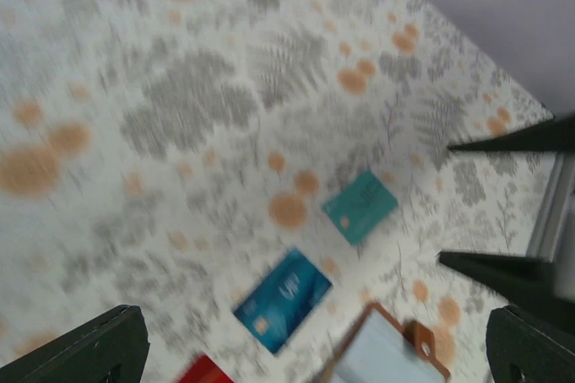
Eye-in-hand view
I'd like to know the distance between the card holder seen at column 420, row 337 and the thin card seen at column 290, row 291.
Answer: Around 129 mm.
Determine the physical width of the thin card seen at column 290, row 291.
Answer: Around 51 mm.
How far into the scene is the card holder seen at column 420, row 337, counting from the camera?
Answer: Around 339 mm.
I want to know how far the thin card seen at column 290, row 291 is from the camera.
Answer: Around 330 mm.
